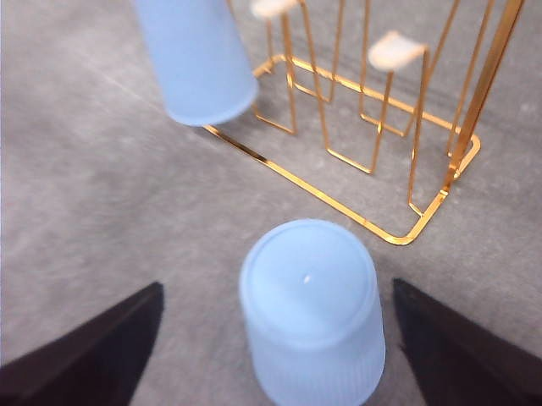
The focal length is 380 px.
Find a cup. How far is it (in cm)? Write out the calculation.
Position in the image: (207, 84)
Edges: (154, 68), (241, 42)
Size in the image = sqrt((241 - 154)^2 + (68 - 42)^2) = 91 px
Physical size ≈ 6.9 cm
Distance from the camera = focal length * physical size / size in the image = 380 * 6.9 / 91 = 28.8 cm
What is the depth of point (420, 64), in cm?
39.0
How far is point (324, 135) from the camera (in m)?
0.34
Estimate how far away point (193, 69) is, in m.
0.28
